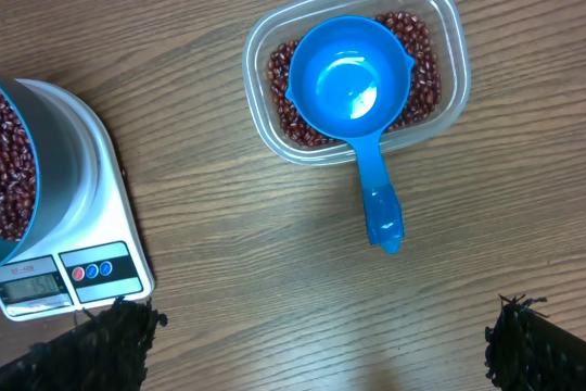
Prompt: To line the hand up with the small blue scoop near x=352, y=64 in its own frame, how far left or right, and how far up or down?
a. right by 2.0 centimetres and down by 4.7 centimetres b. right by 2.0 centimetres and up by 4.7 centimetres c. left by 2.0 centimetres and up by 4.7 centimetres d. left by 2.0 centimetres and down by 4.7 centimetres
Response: b

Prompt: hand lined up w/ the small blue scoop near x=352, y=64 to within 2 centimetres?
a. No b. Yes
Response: a

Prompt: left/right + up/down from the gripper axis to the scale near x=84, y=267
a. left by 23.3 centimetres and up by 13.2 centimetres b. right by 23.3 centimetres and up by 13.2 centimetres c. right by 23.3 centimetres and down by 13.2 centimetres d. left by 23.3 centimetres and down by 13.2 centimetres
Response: d

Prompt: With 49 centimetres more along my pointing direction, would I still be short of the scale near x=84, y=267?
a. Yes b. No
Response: b

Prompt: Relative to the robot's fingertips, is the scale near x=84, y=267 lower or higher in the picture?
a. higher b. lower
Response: a

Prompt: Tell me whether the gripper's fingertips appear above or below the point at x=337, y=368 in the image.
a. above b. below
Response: a

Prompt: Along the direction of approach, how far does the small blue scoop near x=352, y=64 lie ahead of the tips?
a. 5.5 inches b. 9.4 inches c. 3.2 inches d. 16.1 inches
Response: b

